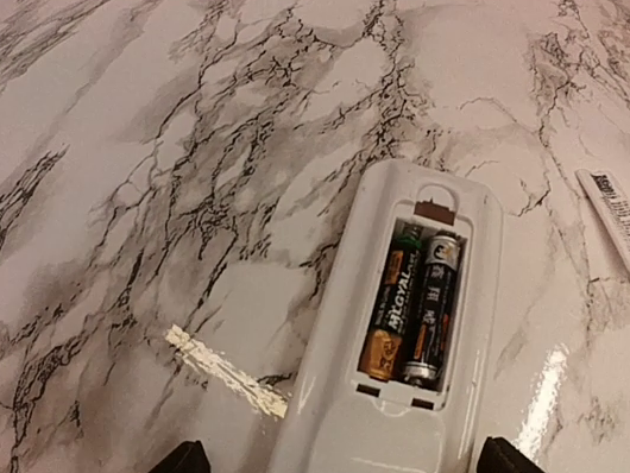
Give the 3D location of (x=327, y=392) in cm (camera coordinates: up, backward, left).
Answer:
(-3.6, -8.9, -0.3)

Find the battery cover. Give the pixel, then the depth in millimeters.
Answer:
[619,221], 135 millimeters

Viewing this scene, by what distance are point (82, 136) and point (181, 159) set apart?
0.06 meters

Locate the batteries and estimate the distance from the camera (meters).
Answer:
(415,308), 0.101 meters

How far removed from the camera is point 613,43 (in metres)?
0.23

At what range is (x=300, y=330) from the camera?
4.60 inches

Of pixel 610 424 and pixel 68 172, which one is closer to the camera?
pixel 610 424

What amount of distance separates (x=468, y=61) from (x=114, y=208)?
18.6 cm

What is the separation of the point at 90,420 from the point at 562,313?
158 mm

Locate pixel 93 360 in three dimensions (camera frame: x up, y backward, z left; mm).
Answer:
(-38, -110, 70)

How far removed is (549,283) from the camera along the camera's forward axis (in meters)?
0.12

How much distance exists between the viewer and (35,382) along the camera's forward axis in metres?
0.10

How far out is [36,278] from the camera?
0.405 feet

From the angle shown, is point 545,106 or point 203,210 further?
point 545,106

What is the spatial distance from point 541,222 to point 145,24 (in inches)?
9.42

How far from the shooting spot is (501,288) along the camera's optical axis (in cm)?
12.4

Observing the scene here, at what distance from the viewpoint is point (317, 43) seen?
0.635 ft

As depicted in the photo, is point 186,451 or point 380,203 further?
point 380,203

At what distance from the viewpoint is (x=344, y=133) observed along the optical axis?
158 millimetres

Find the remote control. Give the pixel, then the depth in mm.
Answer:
(361, 456), 80 mm
